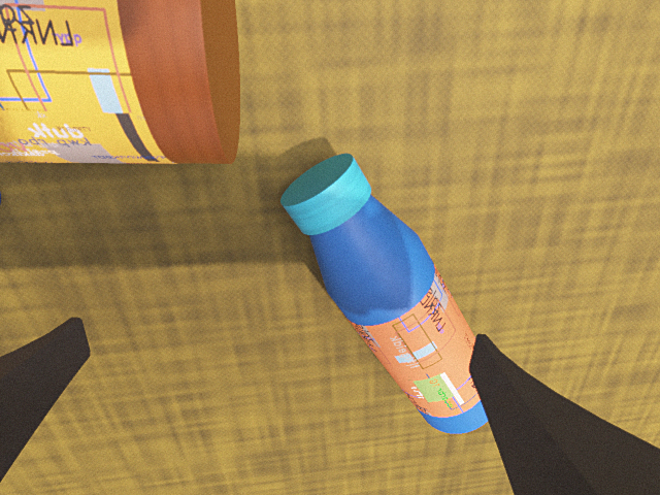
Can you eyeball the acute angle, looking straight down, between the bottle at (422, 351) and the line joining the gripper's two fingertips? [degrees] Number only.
56
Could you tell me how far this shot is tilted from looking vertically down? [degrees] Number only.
29
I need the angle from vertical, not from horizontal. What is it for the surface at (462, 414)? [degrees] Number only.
88
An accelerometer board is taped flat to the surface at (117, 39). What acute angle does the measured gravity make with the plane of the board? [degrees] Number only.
89
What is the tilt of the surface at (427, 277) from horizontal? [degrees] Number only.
51
